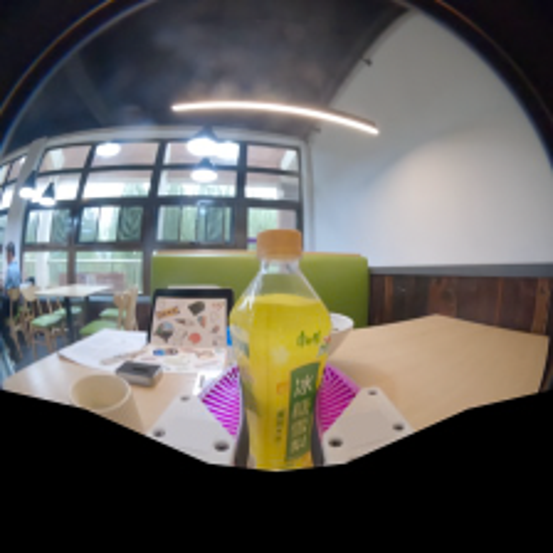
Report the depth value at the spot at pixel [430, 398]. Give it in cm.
22.7
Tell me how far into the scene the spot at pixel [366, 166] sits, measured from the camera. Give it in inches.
67.1
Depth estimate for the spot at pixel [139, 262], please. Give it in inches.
105.7
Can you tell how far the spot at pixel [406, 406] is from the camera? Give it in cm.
23.1
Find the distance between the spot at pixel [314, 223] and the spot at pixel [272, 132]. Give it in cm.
182.3
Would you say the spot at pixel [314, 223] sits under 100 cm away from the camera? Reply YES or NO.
NO
